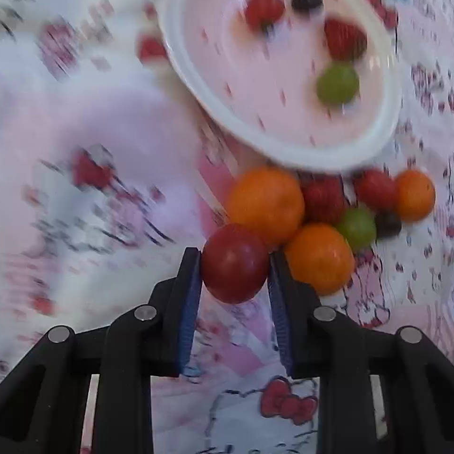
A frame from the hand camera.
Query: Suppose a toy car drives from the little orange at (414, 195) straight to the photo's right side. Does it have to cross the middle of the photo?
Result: no
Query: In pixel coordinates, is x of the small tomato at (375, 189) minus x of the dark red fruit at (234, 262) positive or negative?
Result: positive
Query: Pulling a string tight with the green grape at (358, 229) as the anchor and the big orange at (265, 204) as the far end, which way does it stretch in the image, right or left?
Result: left
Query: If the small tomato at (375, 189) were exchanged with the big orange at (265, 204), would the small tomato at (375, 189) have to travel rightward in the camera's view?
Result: no
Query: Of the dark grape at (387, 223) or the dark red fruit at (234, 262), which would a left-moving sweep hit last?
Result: the dark red fruit
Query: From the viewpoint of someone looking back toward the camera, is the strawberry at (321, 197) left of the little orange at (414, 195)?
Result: no
